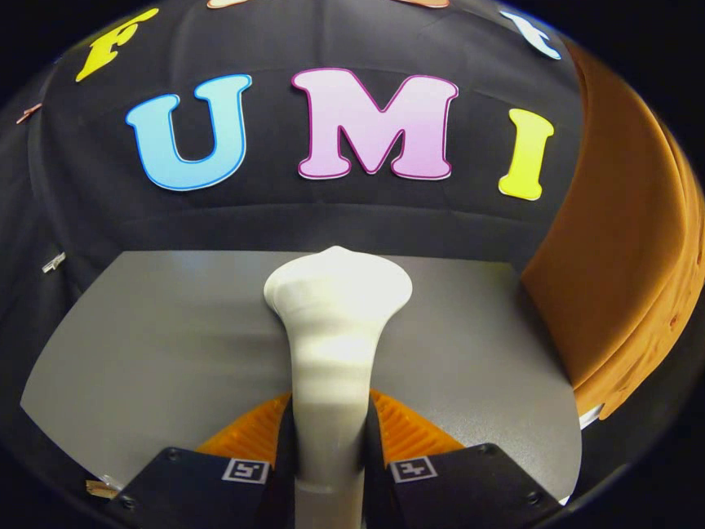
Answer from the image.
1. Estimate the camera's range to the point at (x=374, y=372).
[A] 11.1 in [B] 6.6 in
B
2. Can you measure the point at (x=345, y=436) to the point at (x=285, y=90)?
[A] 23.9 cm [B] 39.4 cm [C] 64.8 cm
C
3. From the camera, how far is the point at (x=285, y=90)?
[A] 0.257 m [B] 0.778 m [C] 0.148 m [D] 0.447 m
D
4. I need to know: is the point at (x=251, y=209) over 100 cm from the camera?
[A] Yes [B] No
B
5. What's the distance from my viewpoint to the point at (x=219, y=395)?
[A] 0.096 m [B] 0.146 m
B
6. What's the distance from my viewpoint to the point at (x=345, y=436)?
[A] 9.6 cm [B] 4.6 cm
A
